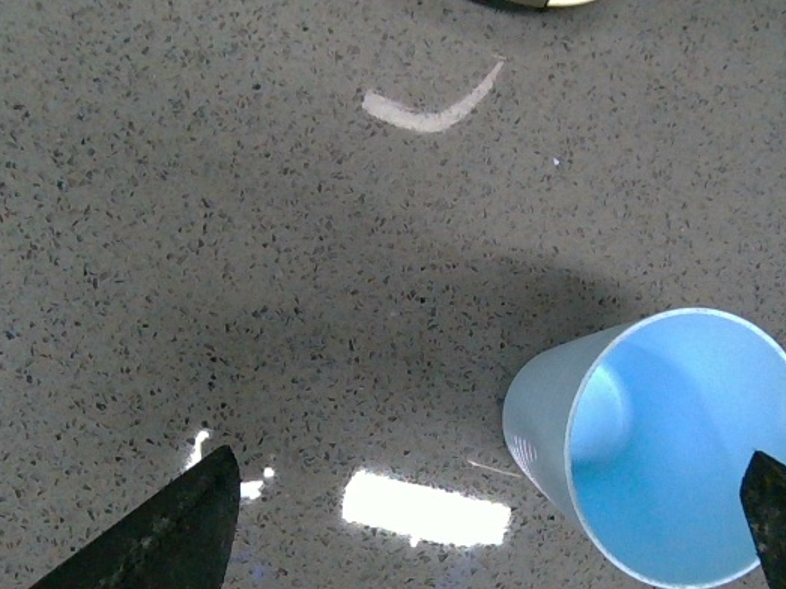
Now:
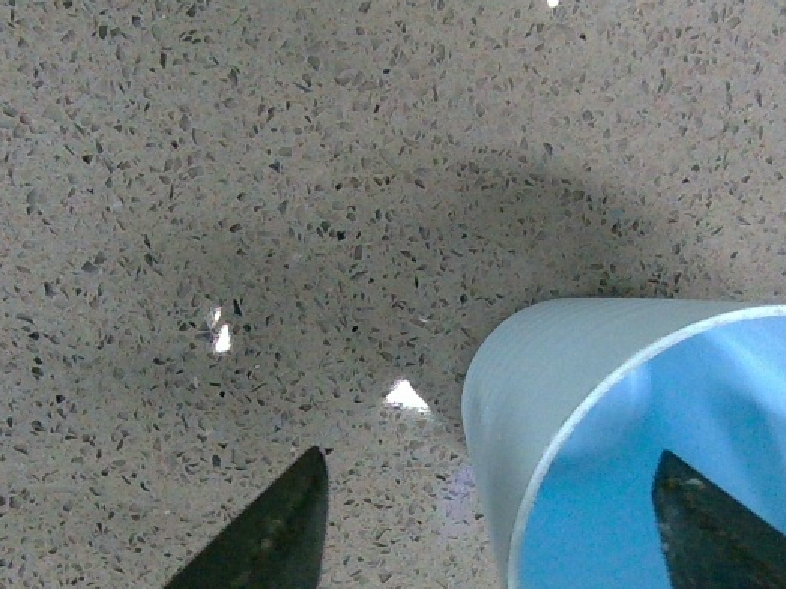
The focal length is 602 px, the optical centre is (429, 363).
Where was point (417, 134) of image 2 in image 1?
[473, 238]
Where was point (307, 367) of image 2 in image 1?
[395, 389]
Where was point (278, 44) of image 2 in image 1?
[389, 181]
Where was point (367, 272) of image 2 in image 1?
[438, 325]
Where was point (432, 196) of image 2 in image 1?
[482, 276]
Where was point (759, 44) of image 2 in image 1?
[684, 191]
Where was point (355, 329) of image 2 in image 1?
[429, 364]
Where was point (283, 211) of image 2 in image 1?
[386, 282]
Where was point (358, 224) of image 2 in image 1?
[434, 293]
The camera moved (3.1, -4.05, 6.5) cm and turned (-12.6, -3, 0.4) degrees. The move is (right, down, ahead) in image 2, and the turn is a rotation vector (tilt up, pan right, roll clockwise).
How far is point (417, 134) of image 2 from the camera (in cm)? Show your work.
Same point in image 1: (473, 238)
Lens distortion: small
With the camera's turn undone = (473, 238) rotated by (12.6, 3, -0.4) degrees = (508, 89)
Shift in x = 508 - 417 = 91 px
Pixels from centre = 508 - 429 = 79 px
Depth = (focal length * move right - pixels from centre * move ahead) / shift = (602 * 3.1 - 79 * 6.5) / 91 = (1866.2 - 513.5) / 91 = 1352.7 / 91 = 14.9 cm
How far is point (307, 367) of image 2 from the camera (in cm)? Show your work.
Same point in image 1: (395, 389)
Lens distortion: small
With the camera's turn undone = (395, 389) rotated by (12.6, 3, -0.4) degrees = (426, 256)
Shift in x = 426 - 307 = 119 px
Pixels from centre = 426 - 429 = -3 px
Depth = (focal length * move right - pixels from centre * move ahead) / shift = (602 * 3.1 - (-3) * 6.5) / 119 = (1866.2 - (-19.5)) / 119 = 1885.7 / 119 = 15.8 cm
